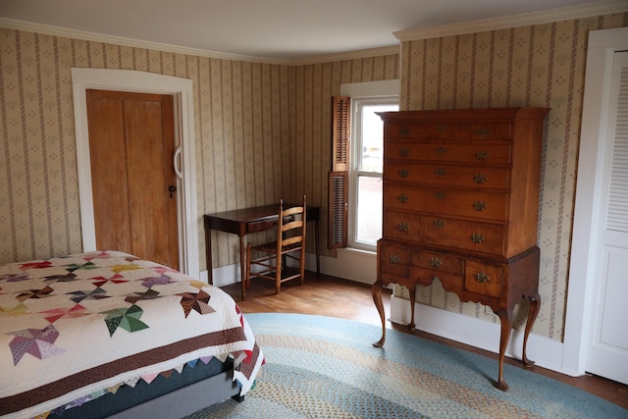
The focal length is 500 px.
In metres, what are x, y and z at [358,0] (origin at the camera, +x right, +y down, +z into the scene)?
(0.25, -1.19, 2.84)

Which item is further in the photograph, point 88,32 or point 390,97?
point 390,97

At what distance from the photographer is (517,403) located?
278 centimetres

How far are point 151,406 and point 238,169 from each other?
9.92 feet

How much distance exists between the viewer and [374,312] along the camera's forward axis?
165 inches

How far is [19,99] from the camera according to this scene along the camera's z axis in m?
3.54

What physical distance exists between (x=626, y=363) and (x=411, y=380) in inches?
50.7

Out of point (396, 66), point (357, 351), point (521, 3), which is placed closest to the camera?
point (521, 3)

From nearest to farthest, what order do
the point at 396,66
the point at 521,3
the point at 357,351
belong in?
1. the point at 521,3
2. the point at 357,351
3. the point at 396,66

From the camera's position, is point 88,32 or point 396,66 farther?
point 396,66

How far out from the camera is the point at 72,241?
389 cm

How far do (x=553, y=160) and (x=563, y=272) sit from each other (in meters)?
0.71

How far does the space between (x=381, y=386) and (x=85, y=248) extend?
2.55 meters

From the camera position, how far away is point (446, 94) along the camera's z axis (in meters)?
3.55

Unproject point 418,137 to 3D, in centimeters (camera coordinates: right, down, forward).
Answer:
(67, -46, 319)

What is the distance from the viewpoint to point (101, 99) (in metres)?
4.01

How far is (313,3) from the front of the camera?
114 inches

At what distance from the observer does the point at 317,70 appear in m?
5.10

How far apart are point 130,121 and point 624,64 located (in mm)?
3596

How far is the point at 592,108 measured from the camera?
2.92 metres

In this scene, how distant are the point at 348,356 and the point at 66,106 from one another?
2.78 metres

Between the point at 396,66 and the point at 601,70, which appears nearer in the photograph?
the point at 601,70

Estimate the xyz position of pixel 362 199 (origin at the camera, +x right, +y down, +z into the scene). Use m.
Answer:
(0.49, -0.10, 5.07)
